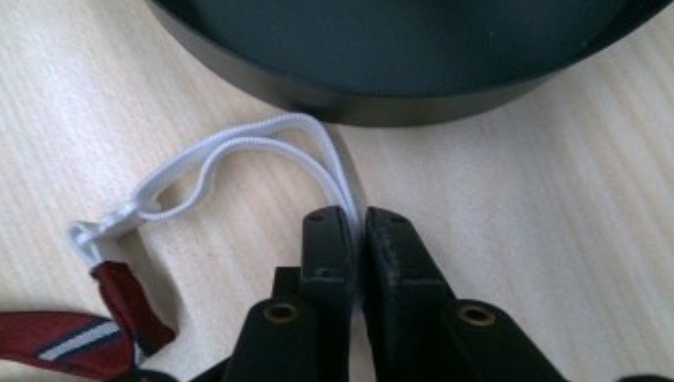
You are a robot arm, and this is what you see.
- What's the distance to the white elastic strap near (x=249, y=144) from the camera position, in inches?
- Relative to the camera, the white elastic strap near (x=249, y=144) sits at a depth of 4 in.
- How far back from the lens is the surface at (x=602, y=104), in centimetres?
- The estimated depth of the surface at (x=602, y=104) from the camera is 13 cm.
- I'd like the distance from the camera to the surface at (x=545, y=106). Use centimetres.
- Looking through the camera, the surface at (x=545, y=106) is about 13 cm away.
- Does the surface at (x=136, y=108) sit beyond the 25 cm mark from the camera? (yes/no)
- No
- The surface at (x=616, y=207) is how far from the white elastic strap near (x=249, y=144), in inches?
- The distance from the white elastic strap near (x=249, y=144) to the surface at (x=616, y=207) is 4 in.
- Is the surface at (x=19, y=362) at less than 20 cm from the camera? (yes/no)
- Yes
